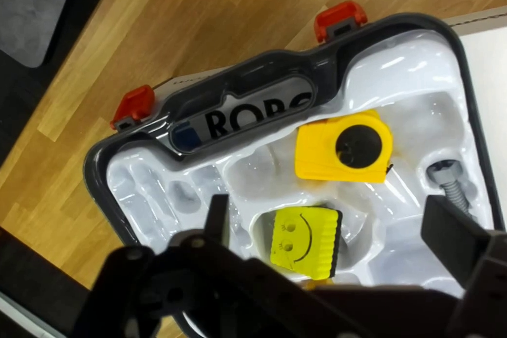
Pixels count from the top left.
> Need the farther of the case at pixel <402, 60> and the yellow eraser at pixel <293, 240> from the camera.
the yellow eraser
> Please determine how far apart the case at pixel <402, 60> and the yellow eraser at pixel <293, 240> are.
0.141 m
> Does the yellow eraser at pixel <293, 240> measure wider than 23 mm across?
yes
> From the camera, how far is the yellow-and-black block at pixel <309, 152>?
0.238 m
